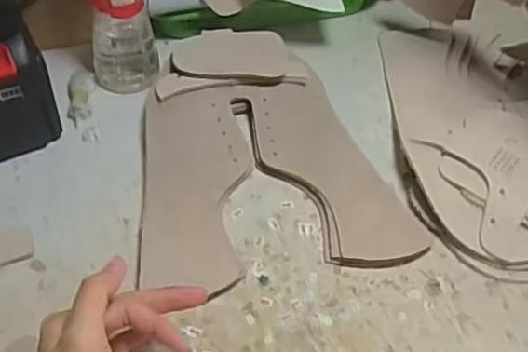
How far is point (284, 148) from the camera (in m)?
0.505
